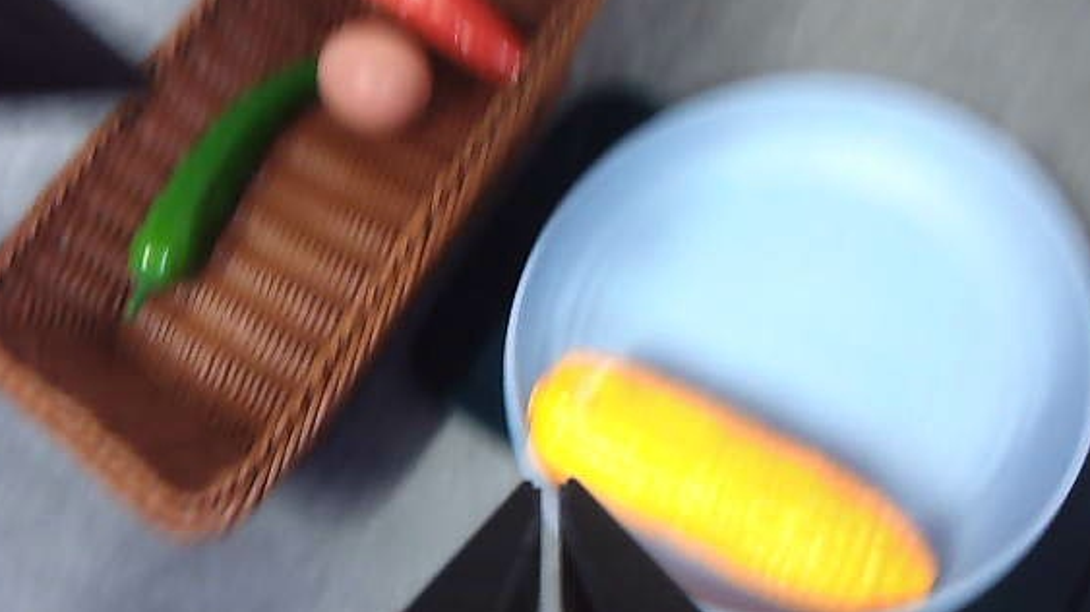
the corn at (682, 467) real width: 50 mm
object width the pinkish egg at (372, 70): 52 mm
the corn at (682, 467) maximum length: 138 mm
point-to-point distance the corn at (682, 467)–the green pepper at (188, 215): 255 mm
